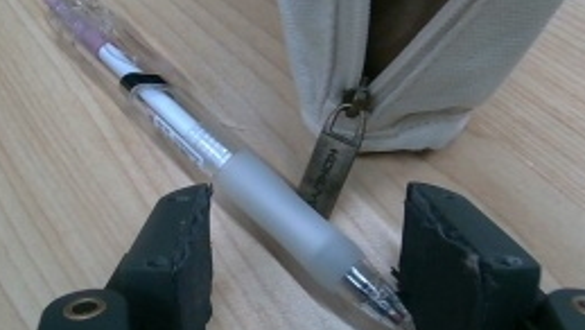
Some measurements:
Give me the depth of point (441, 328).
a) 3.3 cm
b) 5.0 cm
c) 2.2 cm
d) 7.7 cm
d)
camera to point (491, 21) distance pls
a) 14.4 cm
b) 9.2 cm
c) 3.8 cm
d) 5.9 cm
b)
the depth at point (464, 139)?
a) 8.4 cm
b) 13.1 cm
b)
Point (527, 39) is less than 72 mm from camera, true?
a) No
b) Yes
a)
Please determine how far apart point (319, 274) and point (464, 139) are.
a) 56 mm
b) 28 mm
a)
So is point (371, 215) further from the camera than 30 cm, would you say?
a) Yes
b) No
b)
